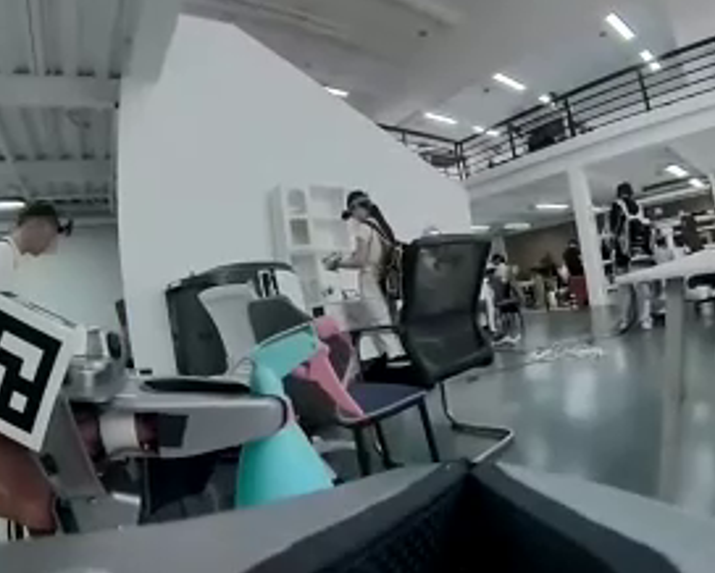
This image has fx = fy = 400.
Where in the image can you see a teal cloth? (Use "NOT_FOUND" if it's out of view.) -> NOT_FOUND
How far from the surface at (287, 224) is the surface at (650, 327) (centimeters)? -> 355 centimetres
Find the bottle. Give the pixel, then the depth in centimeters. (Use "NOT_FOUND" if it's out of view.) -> (277, 456), 25 centimetres
